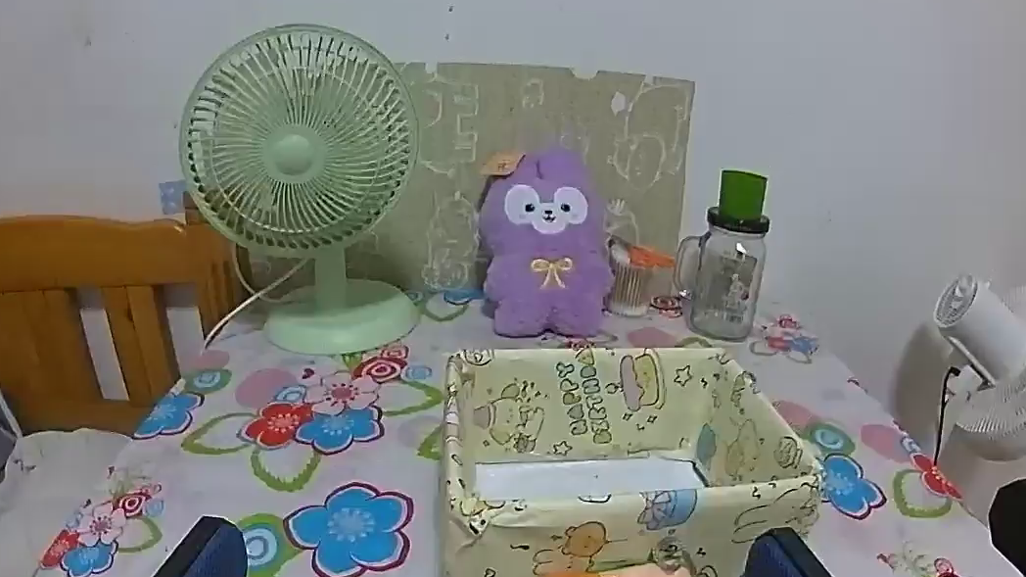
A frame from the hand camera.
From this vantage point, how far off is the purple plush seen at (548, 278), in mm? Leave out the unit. 625
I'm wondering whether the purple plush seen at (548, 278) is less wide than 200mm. yes
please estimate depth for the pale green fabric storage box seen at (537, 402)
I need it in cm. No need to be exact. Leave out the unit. 41
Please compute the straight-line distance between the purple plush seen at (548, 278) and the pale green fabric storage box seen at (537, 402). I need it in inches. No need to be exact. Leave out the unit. 10
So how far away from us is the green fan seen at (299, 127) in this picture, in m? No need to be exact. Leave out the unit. 0.46
